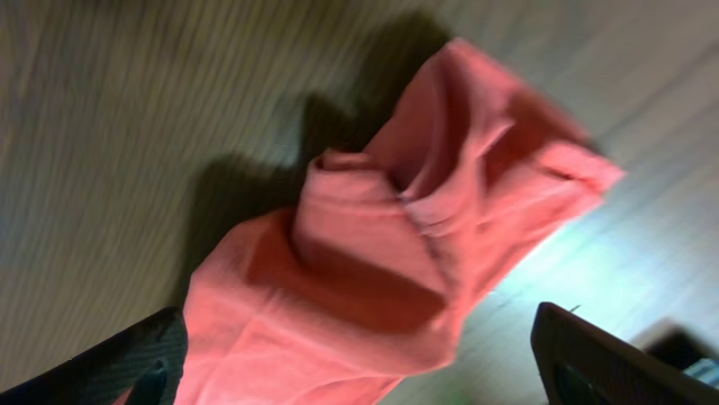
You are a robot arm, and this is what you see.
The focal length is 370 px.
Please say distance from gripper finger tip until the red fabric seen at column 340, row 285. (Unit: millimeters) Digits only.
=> 60
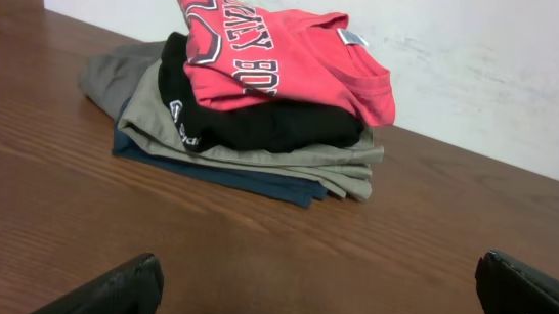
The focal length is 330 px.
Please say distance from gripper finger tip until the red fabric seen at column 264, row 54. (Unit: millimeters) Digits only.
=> 288
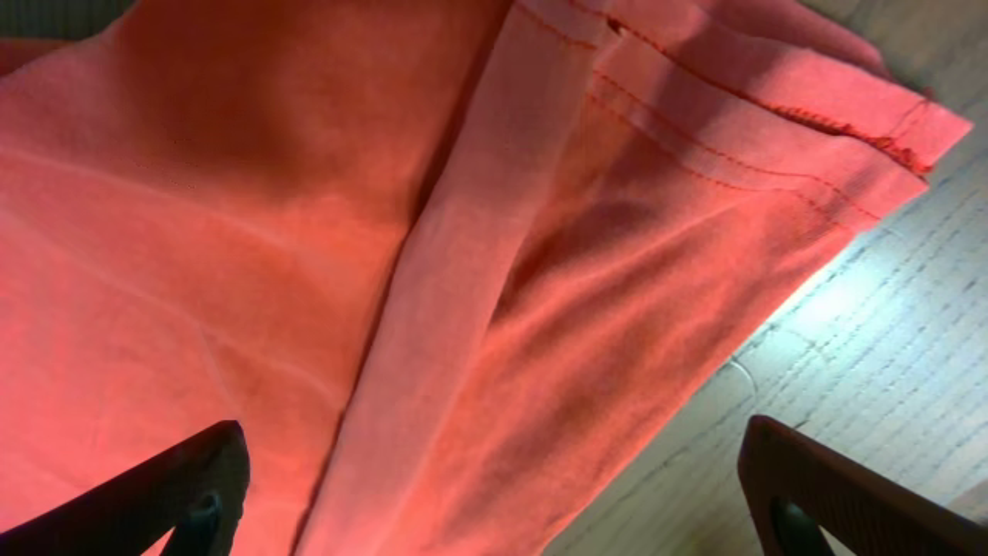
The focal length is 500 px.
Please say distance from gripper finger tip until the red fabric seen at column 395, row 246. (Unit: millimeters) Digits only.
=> 87
